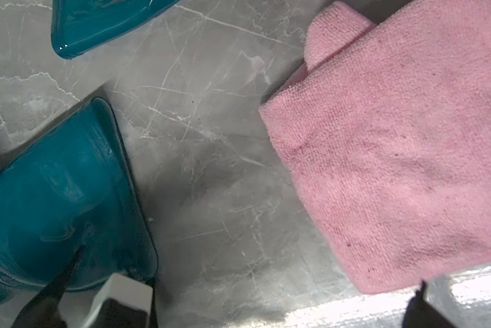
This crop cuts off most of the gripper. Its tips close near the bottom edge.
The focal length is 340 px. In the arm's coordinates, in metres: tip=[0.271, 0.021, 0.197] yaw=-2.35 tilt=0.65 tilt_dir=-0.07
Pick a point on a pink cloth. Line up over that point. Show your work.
Pink cloth: pixel (426, 122)
Where the gripper would land: (320, 204)
Offset right in the image ≈ 0.065 m
Offset up in the image ≈ 0.054 m
Image right, in the arm's axes = (cos(yaw), sin(yaw)) = (cos(-2.35), sin(-2.35)) = (-0.703, -0.711)
Image up, in the arm's axes = (-sin(yaw), cos(yaw)) = (0.711, -0.703)
Move = offset right · image right + offset up · image up = 0.065 · (-0.703, -0.711) + 0.054 · (0.711, -0.703) = (-0.007, -0.084) m
Target = tip + move = (0.271, 0.021) + (-0.007, -0.084) = (0.264, -0.063) m
Distance to move = √((-0.007)² + (-0.084)²) = 0.084 m
Already lined up (within 0.02 m)? 0.084 ≥ 0.02, so no
